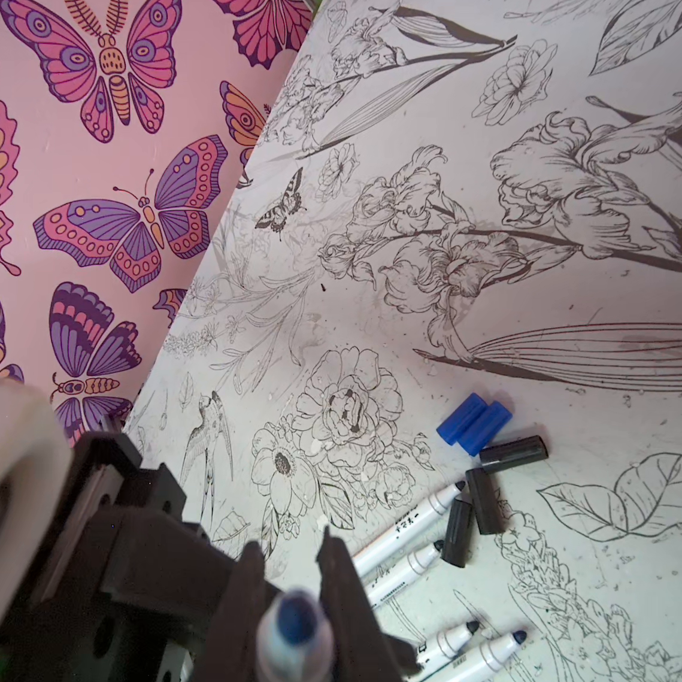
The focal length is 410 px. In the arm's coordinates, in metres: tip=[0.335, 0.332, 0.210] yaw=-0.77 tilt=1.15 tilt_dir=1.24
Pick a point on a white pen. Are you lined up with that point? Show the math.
White pen: at (423, 515)
Where the gripper would land if lowered straight down: (538, 563)
Error right in the image ≈ -0.058 m
Error up in the image ≈ 0.026 m
Image right, in the arm's axes = (cos(yaw), sin(yaw)) = (cos(-0.77), sin(-0.77)) = (0.718, -0.696)
Image up, in the arm's axes = (-sin(yaw), cos(yaw)) = (0.696, 0.718)
Move = error right × image right + error up × image up = -0.058 × (0.718, -0.696) + 0.026 × (0.696, 0.718) = (-0.024, 0.059) m
Target = tip + move = (0.335, 0.332) + (-0.024, 0.059) = (0.311, 0.391) m
Distance to move = √((-0.024)² + 0.059²) = 0.064 m
Lined up (within 0.02 m)? 0.064 ≥ 0.02, so no
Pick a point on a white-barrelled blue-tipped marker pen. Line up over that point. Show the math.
White-barrelled blue-tipped marker pen: at (296, 635)
Where the gripper would land if lowered straight down: (538, 563)
Error right in the image ≈ 0.020 m (measured in the arm's xy plane; from this camera angle, the point appears left of the landing spot)
Error up in the image ≈ -0.010 m
Image right, in the arm's axes = (cos(yaw), sin(yaw)) = (cos(-0.77), sin(-0.77)) = (0.718, -0.696)
Image up, in the arm's axes = (-sin(yaw), cos(yaw)) = (0.696, 0.718)
Move = error right × image right + error up × image up = 0.020 × (0.718, -0.696) + (-0.010) × (0.696, 0.718) = (0.007, -0.021) m
Target = tip + move = (0.335, 0.332) + (0.007, -0.021) = (0.342, 0.311) m
Distance to move = √(0.007² + (-0.021)²) = 0.022 m
Lined up to begin with (within 0.02 m)? 0.022 ≥ 0.02, so no
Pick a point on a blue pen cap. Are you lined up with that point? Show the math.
Blue pen cap: at (471, 408)
Where the gripper would land if lowered straight down: (538, 563)
Error right in the image ≈ -0.013 m
Error up in the image ≈ 0.082 m
Image right, in the arm's axes = (cos(yaw), sin(yaw)) = (cos(-0.77), sin(-0.77)) = (0.718, -0.696)
Image up, in the arm's axes = (-sin(yaw), cos(yaw)) = (0.696, 0.718)
Move = error right × image right + error up × image up = -0.013 × (0.718, -0.696) + 0.082 × (0.696, 0.718) = (0.048, 0.068) m
Target = tip + move = (0.335, 0.332) + (0.048, 0.068) = (0.383, 0.400) m
Distance to move = √(0.048² + 0.068²) = 0.083 m
Lined up (within 0.02 m)? 0.083 ≥ 0.02, so no
